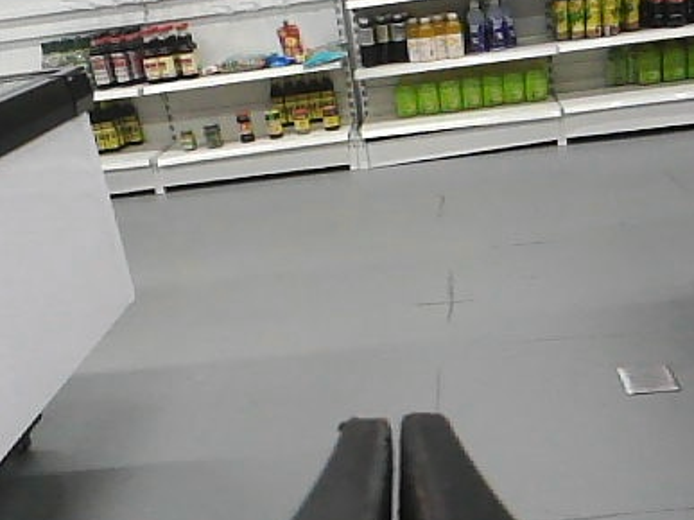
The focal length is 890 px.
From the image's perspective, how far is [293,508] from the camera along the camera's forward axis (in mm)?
1727

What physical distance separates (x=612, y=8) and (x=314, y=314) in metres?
2.127

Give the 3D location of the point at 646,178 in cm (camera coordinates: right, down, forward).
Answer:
(112.3, -30.7, 329.4)

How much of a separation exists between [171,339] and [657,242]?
1.488 metres

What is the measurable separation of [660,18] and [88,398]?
2.897m

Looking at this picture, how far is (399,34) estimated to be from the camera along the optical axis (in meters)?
3.959

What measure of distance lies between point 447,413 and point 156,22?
2.930 meters

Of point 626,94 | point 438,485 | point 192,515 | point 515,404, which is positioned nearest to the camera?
point 438,485

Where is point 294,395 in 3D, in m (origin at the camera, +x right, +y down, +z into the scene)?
(-0.126, 0.328, 2.150)

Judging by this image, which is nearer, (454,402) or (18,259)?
(18,259)

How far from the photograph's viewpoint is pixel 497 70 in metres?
4.030

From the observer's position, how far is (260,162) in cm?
405.7

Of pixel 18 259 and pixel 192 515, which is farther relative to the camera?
pixel 192 515

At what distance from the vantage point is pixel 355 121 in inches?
164.62

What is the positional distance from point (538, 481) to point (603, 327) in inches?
25.97

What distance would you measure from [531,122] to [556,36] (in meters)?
0.410

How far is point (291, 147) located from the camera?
4.006 meters

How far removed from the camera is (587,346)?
214.9 centimetres

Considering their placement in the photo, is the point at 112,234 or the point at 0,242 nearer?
the point at 0,242

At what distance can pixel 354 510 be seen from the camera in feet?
0.297

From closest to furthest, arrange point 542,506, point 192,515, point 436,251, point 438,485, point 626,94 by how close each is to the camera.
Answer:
point 438,485
point 542,506
point 192,515
point 436,251
point 626,94

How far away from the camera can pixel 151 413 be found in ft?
7.140

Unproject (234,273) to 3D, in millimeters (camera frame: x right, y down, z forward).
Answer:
(-381, 46, 3006)
